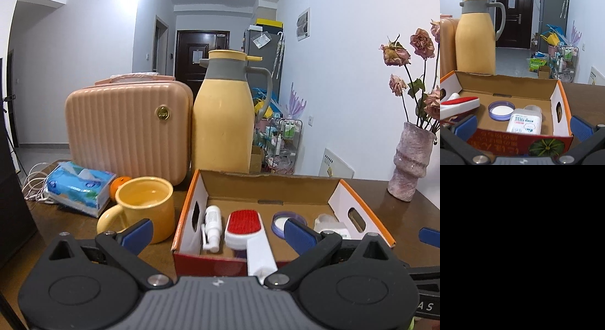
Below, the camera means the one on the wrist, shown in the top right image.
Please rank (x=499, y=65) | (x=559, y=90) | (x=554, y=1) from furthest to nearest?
(x=499, y=65) → (x=554, y=1) → (x=559, y=90)

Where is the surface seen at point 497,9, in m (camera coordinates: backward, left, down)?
(-4.193, 0.789, -2.293)

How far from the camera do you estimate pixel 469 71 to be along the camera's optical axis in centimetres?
45.0

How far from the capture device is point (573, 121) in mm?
126

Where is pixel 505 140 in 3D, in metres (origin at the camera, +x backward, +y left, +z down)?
(-0.218, 0.027, 0.091)

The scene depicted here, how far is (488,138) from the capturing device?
0.220 metres

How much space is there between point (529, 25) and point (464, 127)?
14.693ft

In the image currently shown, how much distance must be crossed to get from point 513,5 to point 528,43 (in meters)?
1.306

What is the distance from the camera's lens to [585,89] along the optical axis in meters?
0.523

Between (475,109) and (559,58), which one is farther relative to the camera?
(559,58)

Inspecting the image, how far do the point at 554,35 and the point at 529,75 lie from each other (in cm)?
86.8

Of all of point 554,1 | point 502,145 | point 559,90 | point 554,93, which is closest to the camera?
point 502,145

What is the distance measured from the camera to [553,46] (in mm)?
2468

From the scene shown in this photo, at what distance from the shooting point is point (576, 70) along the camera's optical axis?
76.79 inches

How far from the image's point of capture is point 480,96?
1.412 ft

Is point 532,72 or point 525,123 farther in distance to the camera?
point 532,72

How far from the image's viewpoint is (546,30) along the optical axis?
8.878 ft

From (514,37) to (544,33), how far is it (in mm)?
1911

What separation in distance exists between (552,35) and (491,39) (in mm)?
2232

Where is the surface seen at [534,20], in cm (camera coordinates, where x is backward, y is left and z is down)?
(-414.5, -36.4, -184.3)

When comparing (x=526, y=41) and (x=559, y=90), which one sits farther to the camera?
(x=526, y=41)

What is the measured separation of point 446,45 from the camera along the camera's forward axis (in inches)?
16.56

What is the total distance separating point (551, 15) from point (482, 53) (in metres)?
2.605
